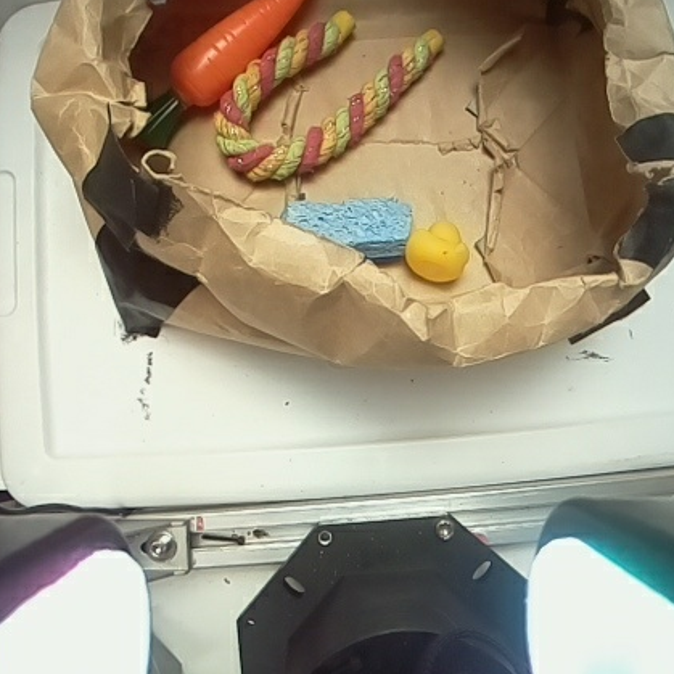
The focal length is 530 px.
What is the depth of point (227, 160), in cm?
27.9
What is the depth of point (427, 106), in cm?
29.2
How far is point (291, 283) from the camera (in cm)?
18.1
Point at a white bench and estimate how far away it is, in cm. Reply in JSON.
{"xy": [362, 435], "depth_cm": 27.9}
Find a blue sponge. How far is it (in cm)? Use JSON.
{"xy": [349, 224], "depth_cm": 26.7}
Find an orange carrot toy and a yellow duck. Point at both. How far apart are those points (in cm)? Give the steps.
Orange carrot toy: pixel (242, 39), depth ~ 27.0 cm
Yellow duck: pixel (436, 253), depth ~ 26.8 cm
Offset in the image plane ~ 15.1 cm
Depth offset = 27.0 - 26.8 = 0.2 cm
Total distance = sqrt(offset in the image plane**2 + depth offset**2) = sqrt(15.1**2 + 0.2**2) = 15.1 cm
